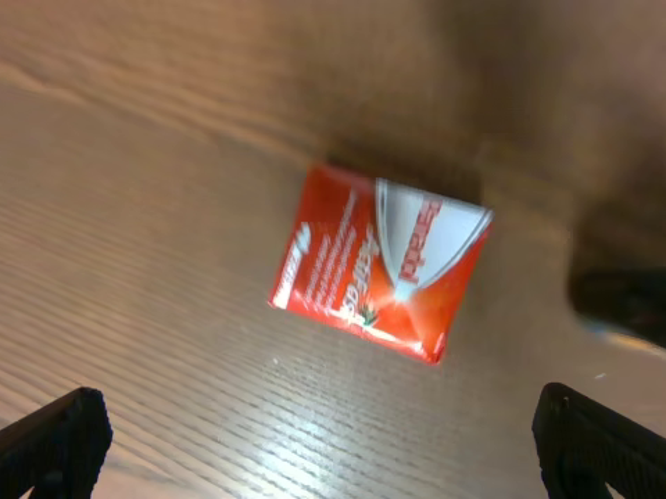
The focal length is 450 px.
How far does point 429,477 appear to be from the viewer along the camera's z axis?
227 mm

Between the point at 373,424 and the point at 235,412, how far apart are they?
0.074 metres

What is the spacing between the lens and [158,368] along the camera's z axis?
244mm

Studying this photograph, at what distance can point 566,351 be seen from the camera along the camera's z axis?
0.225 m

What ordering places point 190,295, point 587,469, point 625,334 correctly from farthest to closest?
point 190,295
point 625,334
point 587,469

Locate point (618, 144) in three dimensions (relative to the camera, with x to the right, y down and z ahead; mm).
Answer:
(141, -52, 229)

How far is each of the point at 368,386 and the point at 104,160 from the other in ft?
0.644

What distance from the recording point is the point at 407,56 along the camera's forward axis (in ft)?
0.796

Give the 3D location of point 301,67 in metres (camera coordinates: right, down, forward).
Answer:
(-0.018, -0.101, 0.248)

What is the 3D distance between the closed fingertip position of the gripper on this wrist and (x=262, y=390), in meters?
0.152

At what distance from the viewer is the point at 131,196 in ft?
0.829

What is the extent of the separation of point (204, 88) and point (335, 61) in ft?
0.246

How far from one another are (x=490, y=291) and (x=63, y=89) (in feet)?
0.888

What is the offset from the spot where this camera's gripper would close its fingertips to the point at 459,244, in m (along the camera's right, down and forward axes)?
(0.061, -0.036, 0.104)

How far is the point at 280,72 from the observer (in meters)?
0.249

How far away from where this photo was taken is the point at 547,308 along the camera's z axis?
0.227m

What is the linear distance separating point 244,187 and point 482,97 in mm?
134

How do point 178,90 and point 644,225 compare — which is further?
point 178,90

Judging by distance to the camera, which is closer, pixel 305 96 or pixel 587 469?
pixel 587 469

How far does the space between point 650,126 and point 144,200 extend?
26.6 centimetres

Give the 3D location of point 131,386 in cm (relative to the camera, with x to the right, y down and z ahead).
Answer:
(-11.3, 7.6, 24.5)

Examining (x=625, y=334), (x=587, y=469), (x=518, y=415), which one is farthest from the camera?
(x=518, y=415)

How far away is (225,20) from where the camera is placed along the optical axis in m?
0.254

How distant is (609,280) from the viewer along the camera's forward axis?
20.0 centimetres

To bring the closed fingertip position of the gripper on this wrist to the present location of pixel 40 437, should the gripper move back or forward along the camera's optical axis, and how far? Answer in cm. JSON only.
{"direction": "back", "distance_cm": 2.4}

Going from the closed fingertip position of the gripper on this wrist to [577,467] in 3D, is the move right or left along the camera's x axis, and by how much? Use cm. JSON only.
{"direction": "right", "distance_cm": 5.0}

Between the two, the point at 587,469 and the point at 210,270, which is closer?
the point at 587,469
